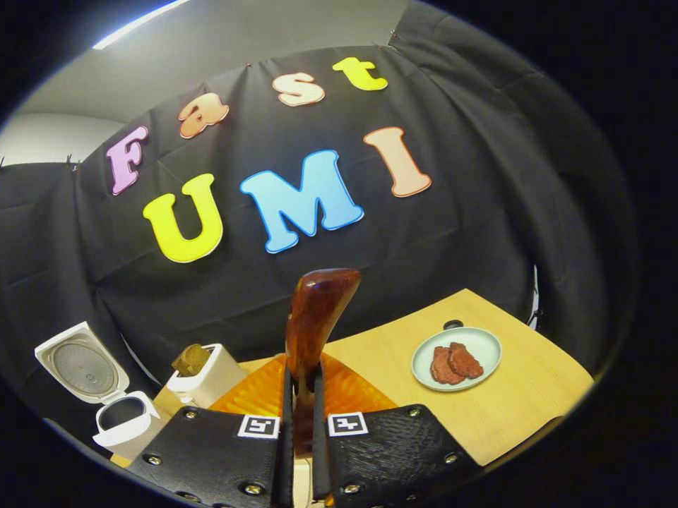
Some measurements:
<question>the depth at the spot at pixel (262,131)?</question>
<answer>About 665 millimetres.</answer>
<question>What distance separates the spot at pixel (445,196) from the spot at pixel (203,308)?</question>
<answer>About 1002 millimetres.</answer>
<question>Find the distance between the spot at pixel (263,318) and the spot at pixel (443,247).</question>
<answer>About 706 millimetres.</answer>
